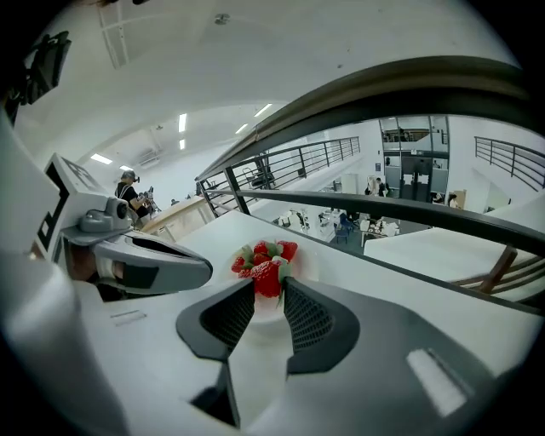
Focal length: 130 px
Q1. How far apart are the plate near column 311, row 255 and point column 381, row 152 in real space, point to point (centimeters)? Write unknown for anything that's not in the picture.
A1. 775.8

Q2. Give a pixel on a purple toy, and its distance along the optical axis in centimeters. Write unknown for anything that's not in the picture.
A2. unknown

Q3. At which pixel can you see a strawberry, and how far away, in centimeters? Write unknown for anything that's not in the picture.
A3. column 266, row 277, 9.8 cm

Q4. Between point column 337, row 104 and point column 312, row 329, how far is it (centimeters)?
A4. 28.0

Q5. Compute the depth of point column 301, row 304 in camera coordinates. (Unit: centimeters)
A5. 7.5

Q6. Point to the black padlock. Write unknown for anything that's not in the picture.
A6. unknown

